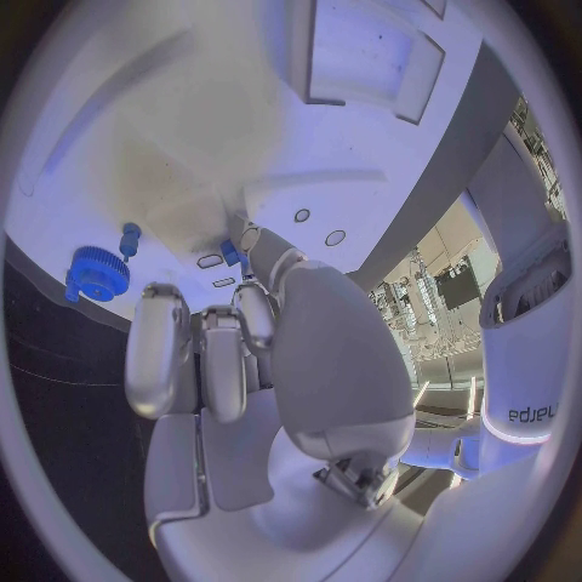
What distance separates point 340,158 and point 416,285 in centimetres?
289.7

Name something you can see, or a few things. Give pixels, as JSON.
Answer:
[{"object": "small blue peg", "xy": [126, 237]}]

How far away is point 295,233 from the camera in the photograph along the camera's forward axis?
0.137 m

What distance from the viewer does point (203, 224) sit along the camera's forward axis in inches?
4.02

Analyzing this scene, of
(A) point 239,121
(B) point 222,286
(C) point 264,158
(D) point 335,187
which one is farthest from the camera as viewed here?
(B) point 222,286

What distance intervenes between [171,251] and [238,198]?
0.064 meters

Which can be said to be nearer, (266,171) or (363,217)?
(266,171)

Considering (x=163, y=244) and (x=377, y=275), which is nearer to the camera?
(x=163, y=244)

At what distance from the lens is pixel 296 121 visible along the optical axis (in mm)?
70

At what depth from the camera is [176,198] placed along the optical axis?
0.268 feet

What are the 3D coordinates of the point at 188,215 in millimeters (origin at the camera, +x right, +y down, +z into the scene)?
(-64, -40, 91)

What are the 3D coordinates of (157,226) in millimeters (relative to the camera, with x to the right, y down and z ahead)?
(-87, -35, 86)

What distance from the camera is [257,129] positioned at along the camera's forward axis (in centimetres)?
6.9

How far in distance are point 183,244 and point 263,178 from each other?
0.236ft

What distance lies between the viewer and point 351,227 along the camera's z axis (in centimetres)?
15.1

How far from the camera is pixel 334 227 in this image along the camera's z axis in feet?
0.472

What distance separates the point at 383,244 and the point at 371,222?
83 mm

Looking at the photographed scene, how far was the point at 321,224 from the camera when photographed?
13.7 centimetres
